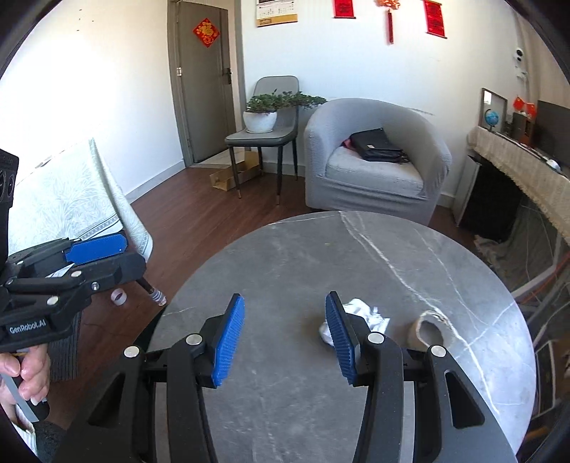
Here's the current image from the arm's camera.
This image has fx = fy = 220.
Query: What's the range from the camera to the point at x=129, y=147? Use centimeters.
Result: about 147.1 cm
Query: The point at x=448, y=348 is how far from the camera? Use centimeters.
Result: about 16.0 cm
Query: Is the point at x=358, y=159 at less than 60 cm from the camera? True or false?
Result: false
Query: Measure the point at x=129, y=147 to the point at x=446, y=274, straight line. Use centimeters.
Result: about 221.0 cm
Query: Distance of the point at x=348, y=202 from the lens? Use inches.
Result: about 40.6 in
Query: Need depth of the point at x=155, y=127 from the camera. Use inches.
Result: about 64.5 in
